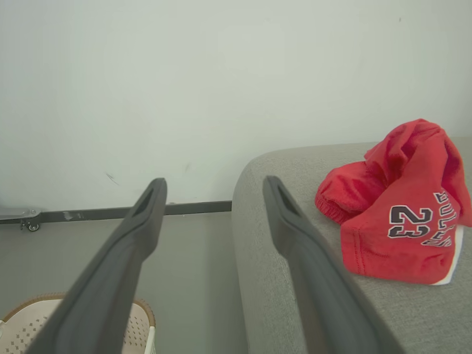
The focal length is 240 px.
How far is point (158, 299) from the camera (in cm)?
66.5
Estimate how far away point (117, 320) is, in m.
0.07
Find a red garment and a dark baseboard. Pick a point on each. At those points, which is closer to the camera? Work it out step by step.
Red garment: pixel (395, 195), depth ≈ 21.9 cm
Dark baseboard: pixel (211, 207), depth ≈ 93.5 cm
Compare the depths: 21.9 < 93.5
Closer to the camera: red garment
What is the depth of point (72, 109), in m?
0.74
